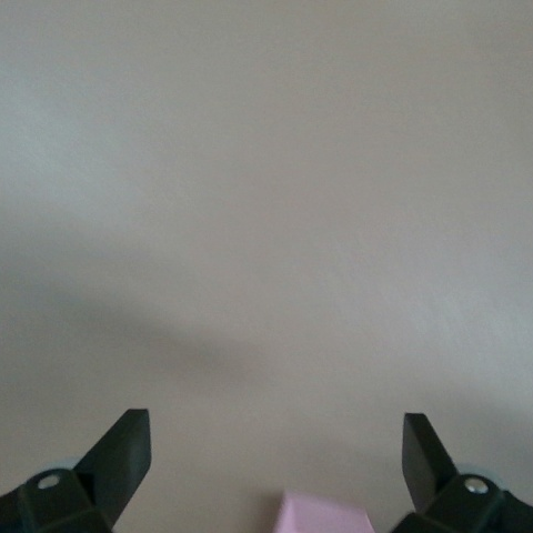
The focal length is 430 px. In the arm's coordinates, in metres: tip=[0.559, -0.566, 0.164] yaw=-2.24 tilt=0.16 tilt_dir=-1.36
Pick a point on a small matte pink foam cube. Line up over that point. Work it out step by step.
Small matte pink foam cube: pixel (324, 515)
Where the gripper would land: (269, 360)
Gap right in the picture ≈ 0.040 m
Gap up in the picture ≈ -0.120 m
Picture right, in the arm's axes = (cos(yaw), sin(yaw)) = (cos(-2.24), sin(-2.24)) = (-0.620, -0.784)
Picture up, in the arm's axes = (-sin(yaw), cos(yaw)) = (0.784, -0.620)
Move = gap right * picture right + gap up * picture up = 0.040 * (-0.620, -0.784) + (-0.120) * (0.784, -0.620) = (-0.119, 0.043) m
Target = tip + move = (0.559, -0.566) + (-0.119, 0.043) = (0.440, -0.523) m
Distance to move = sqrt((-0.119)^2 + 0.043^2) = 0.127 m
Lined up to begin with (within 0.02 m)? 0.127 >= 0.02, so no
